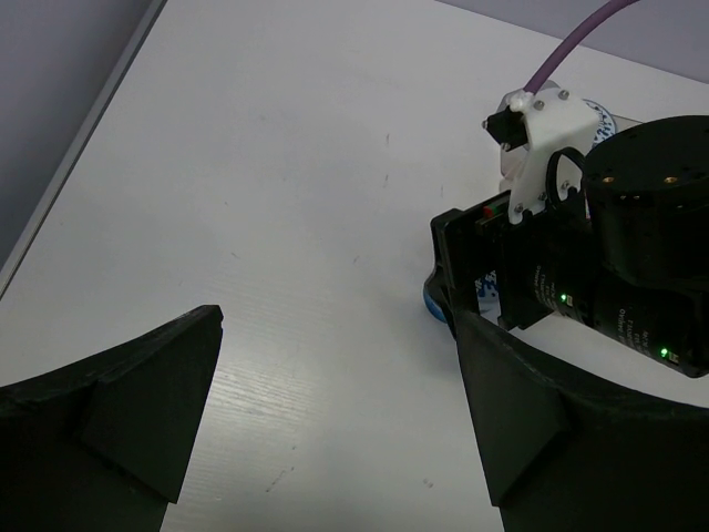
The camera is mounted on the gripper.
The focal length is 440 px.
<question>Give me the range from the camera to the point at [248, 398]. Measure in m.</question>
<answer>0.370 meters</answer>
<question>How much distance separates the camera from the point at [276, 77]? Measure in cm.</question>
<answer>50.9 centimeters</answer>
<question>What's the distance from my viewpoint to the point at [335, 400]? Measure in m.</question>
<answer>0.381 meters</answer>
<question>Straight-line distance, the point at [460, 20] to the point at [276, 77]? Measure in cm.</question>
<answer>28.5 centimeters</answer>
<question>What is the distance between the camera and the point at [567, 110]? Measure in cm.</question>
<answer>25.0 centimeters</answer>
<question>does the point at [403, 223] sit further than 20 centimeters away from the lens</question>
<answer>yes</answer>
